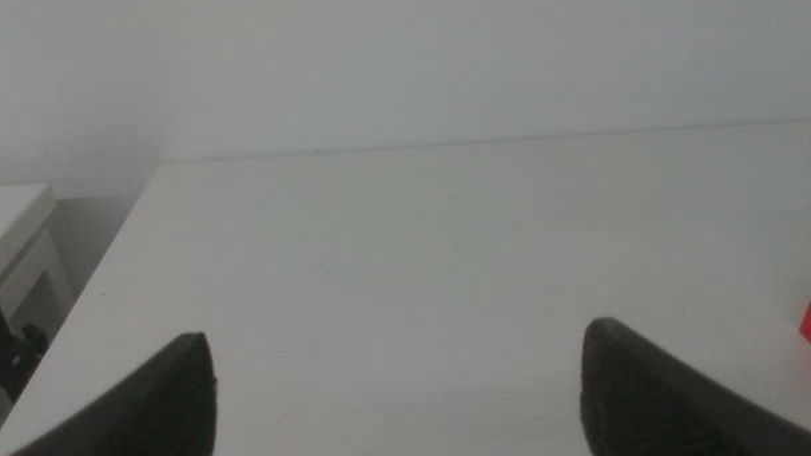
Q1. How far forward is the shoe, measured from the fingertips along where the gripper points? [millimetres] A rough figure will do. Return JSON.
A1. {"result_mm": null}

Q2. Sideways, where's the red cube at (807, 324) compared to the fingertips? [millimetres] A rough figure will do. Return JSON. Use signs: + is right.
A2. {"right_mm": 255}

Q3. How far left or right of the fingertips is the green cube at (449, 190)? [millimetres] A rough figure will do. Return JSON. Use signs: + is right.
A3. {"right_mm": null}

